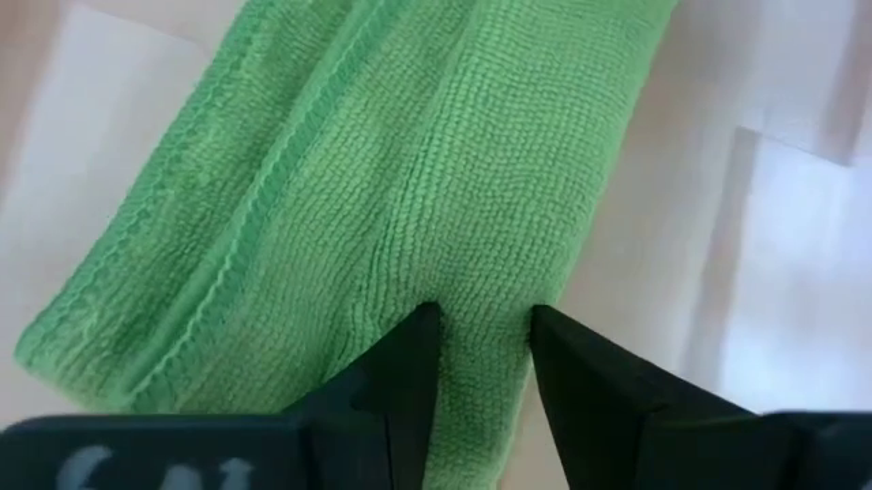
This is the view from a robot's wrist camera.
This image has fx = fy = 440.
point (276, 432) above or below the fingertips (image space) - below
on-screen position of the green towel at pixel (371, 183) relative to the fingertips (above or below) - above
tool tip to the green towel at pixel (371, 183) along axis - 1 centimetre
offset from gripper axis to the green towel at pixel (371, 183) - 3 centimetres to the left, 3 centimetres up
